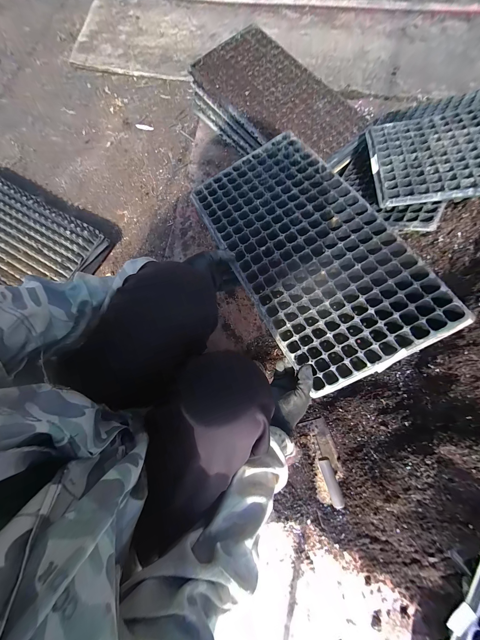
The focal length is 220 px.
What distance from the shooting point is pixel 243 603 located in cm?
52.5

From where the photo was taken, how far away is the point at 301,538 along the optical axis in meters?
0.545

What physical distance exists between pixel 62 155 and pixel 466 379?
1.440 meters

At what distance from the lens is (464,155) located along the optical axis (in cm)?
47.4

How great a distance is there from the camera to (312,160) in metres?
0.480

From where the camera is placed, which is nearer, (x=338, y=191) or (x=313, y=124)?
(x=338, y=191)

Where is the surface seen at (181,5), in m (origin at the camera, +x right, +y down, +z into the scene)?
(-0.250, -1.356, 0.995)

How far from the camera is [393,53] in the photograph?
912 millimetres

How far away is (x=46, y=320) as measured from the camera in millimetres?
264

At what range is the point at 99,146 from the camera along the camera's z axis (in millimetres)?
872

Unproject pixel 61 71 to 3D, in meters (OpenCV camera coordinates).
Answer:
(-0.745, -1.039, 0.966)

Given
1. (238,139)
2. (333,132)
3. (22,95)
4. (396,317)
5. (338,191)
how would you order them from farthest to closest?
1. (22,95)
2. (238,139)
3. (333,132)
4. (338,191)
5. (396,317)

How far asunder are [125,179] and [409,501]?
4.084ft

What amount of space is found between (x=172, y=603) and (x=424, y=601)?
0.755 metres

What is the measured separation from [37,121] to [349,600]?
183.4cm

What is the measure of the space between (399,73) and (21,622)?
1.521m

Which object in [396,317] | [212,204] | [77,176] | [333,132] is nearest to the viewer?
[396,317]

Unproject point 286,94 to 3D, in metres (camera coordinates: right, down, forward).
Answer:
(0.141, -0.675, 0.684)

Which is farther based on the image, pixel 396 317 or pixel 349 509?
pixel 349 509

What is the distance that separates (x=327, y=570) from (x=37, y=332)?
783mm

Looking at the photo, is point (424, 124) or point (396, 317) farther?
point (424, 124)

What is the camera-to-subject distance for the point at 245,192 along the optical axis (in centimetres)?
49.7

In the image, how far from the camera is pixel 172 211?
0.772m
